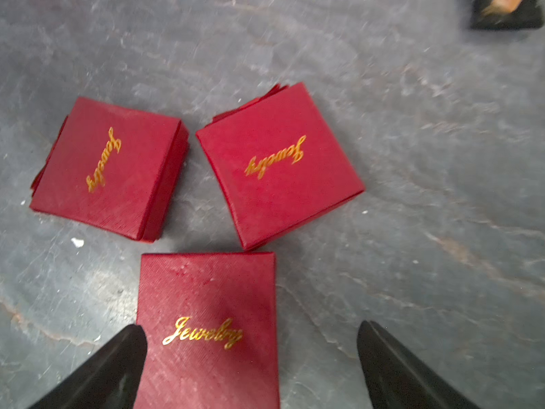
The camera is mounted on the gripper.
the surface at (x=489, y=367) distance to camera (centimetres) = 16
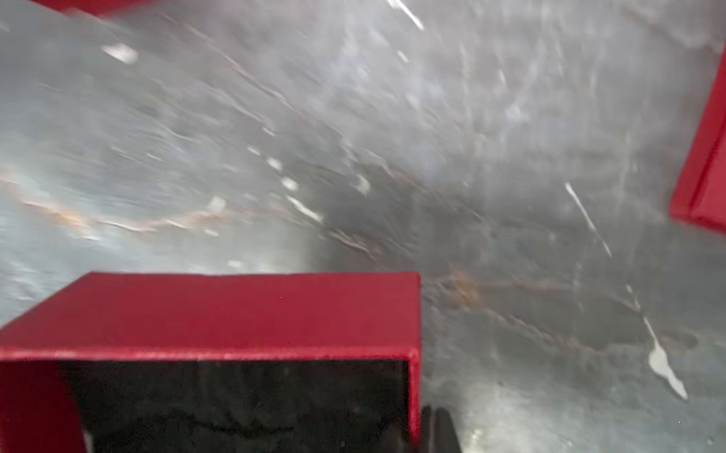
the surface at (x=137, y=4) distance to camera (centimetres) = 18
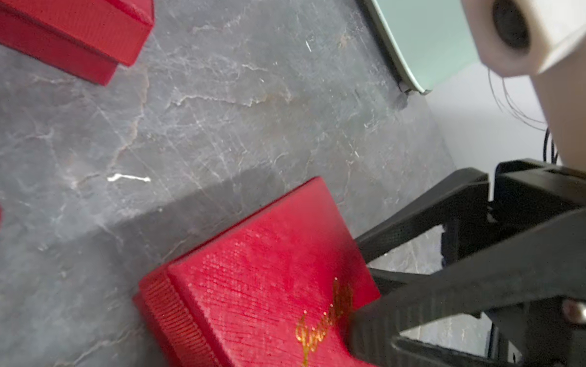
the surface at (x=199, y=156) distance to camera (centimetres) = 14
